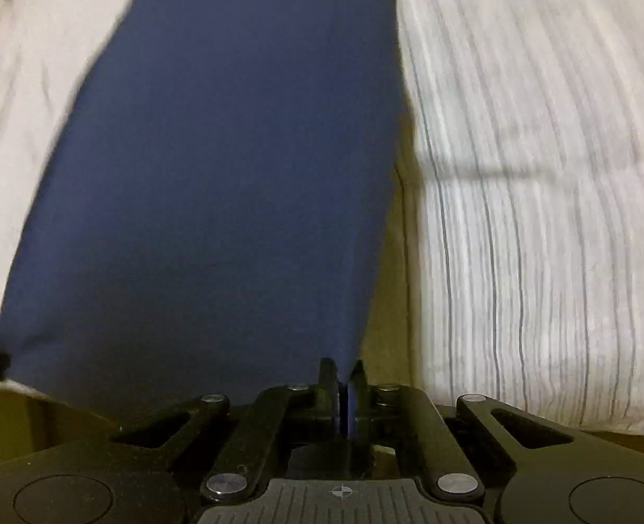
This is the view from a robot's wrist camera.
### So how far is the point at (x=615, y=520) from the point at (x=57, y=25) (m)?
Roughly 1.064 meters.

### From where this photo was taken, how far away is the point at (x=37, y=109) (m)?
Roughly 0.564 meters.

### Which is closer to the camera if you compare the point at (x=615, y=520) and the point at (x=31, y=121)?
The point at (x=615, y=520).

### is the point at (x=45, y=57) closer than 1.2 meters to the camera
Yep.

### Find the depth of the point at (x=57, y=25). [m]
Roughly 0.621 meters.

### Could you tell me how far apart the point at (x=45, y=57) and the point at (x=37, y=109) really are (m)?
Roughly 0.167 meters.

